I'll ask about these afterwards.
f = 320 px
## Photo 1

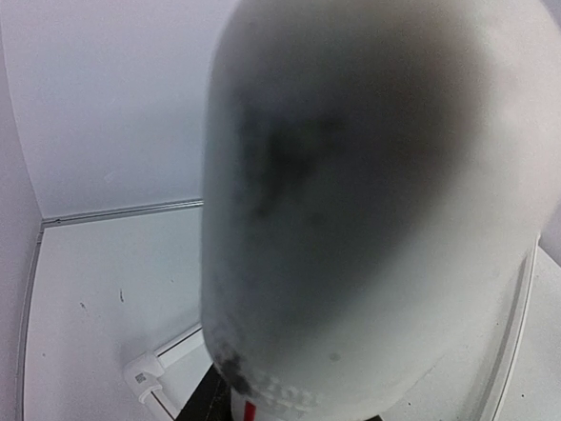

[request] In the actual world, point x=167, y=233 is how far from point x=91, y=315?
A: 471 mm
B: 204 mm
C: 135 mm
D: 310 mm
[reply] B
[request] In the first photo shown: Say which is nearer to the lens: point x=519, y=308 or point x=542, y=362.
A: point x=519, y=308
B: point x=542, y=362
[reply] B
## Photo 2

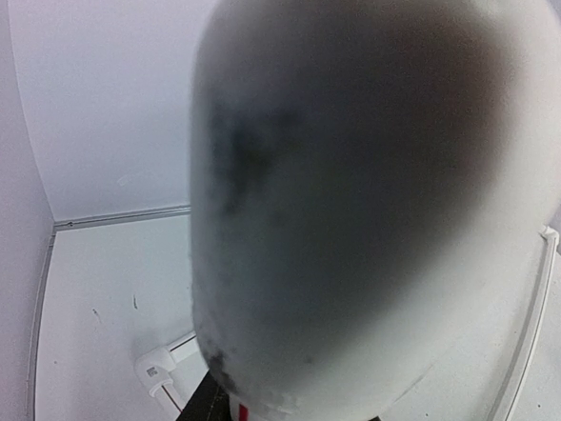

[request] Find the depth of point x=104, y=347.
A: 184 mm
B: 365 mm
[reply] B
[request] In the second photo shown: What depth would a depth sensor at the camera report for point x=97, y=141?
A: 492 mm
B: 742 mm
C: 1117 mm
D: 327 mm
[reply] A
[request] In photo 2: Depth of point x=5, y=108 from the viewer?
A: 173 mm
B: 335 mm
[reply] B
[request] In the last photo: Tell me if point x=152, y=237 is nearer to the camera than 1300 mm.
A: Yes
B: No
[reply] A
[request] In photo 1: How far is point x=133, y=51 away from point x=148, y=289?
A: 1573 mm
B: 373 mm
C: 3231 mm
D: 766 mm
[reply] B
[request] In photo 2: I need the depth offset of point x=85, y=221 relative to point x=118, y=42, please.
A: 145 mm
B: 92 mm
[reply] A
